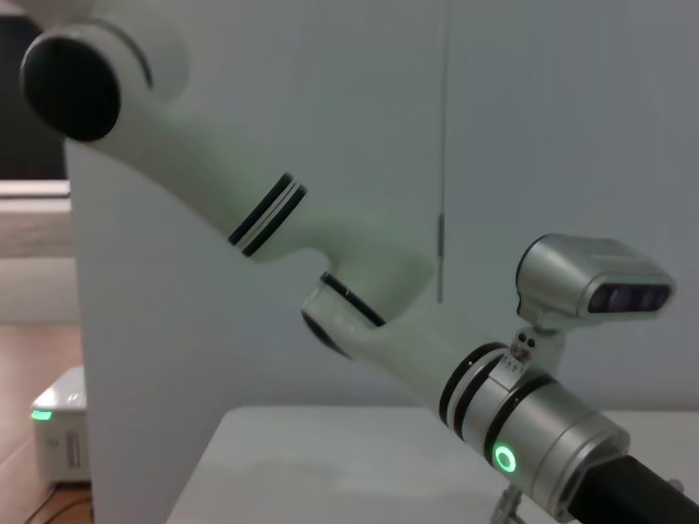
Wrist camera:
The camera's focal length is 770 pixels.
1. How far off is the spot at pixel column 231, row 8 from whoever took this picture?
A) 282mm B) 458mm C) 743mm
C
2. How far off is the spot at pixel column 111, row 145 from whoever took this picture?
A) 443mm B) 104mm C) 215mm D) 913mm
A
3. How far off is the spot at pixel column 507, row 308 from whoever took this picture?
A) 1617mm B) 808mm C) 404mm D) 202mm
B
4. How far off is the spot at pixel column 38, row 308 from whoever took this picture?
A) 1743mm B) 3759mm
B
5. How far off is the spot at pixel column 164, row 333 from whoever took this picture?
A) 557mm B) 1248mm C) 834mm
C
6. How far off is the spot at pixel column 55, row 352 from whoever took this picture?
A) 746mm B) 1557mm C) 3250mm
C
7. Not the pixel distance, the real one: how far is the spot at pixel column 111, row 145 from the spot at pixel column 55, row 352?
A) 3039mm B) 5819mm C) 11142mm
A
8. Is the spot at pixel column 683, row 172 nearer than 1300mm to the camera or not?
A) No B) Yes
B
